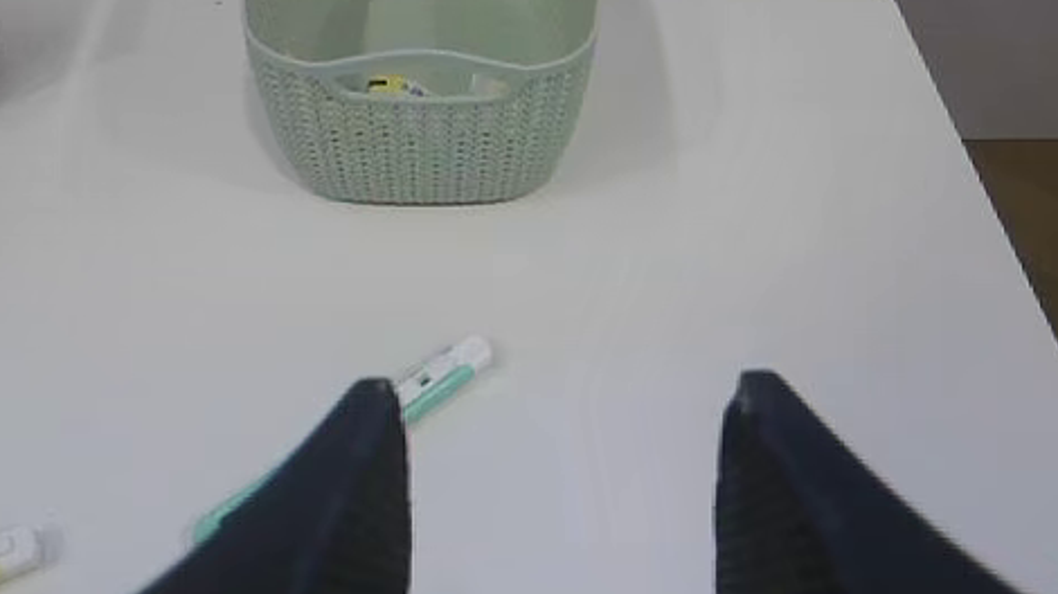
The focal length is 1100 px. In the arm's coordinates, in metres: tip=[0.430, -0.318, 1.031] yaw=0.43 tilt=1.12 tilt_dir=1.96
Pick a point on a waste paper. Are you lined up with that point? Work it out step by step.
Waste paper: pixel (395, 86)
Where the gripper would land if lowered vertically: below the picture
Offset right in the picture ≈ -0.043 m
Offset up in the picture ≈ 0.251 m
Picture right, in the arm's axes = (cos(yaw), sin(yaw)) = (cos(0.43), sin(0.43)) = (0.909, 0.417)
Picture up, in the arm's axes = (-sin(yaw), cos(yaw)) = (-0.417, 0.909)
Move = offset right × picture right + offset up × picture up = -0.043 × (0.909, 0.417) + 0.251 × (-0.417, 0.909) = (-0.144, 0.210) m
Target = tip + move = (0.430, -0.318) + (-0.144, 0.210) = (0.286, -0.108) m
Distance to move = √((-0.144)² + 0.210²) = 0.255 m
Lined up (within 0.02 m)? 0.255 ≥ 0.02, so no
